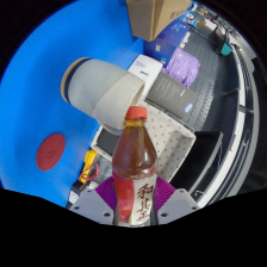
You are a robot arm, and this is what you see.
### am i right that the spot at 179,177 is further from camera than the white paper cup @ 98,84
yes

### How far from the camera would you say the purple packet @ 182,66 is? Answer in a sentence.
Its depth is about 14.2 inches.

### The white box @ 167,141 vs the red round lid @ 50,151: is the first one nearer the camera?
no

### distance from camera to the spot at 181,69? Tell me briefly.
14.5 inches from the camera.

